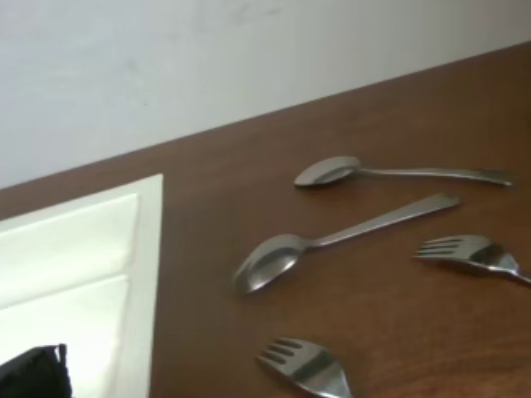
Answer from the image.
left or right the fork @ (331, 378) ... right
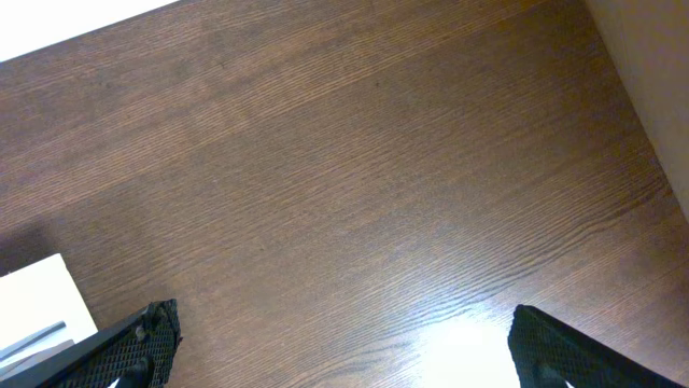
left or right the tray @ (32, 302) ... left
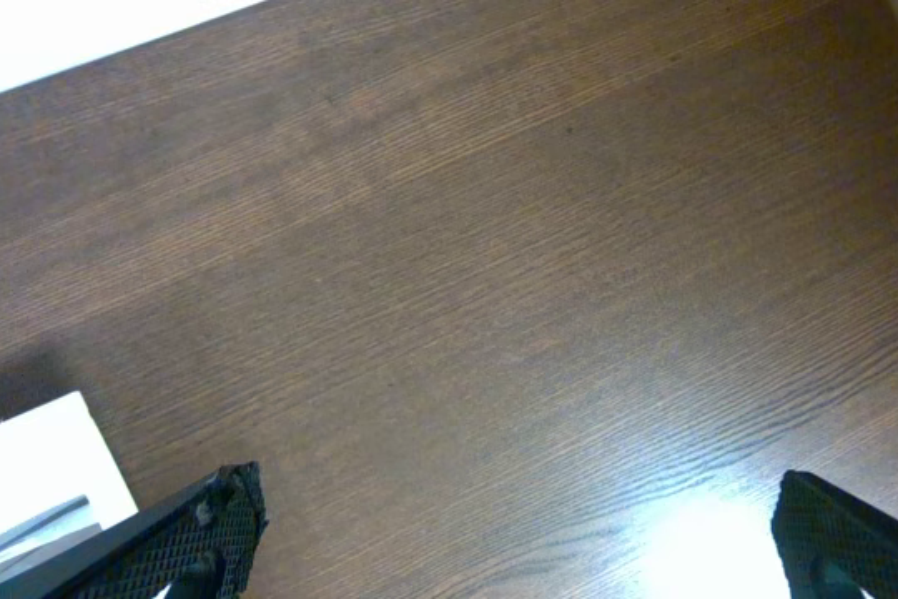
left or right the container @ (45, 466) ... left
